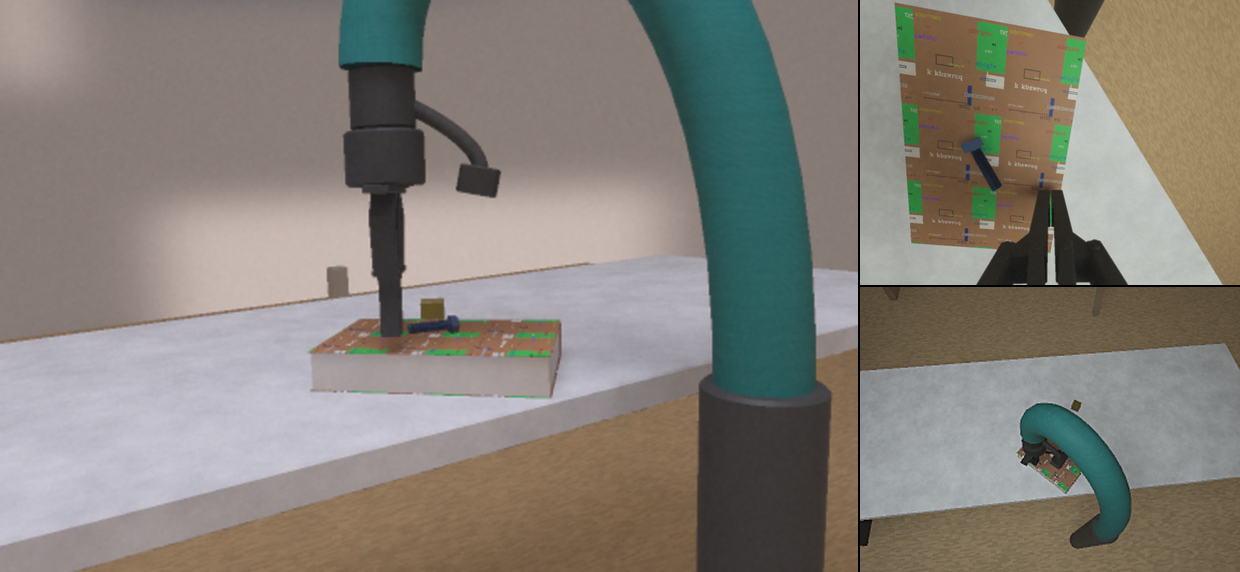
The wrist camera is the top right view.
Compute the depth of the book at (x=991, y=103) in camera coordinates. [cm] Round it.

12 centimeters

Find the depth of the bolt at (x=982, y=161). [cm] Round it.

12 centimeters

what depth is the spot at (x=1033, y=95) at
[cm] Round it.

12 centimeters

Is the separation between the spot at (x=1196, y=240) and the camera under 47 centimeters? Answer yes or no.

no

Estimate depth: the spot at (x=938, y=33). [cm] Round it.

11 centimeters

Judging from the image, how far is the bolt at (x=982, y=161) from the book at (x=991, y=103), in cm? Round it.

5 centimeters

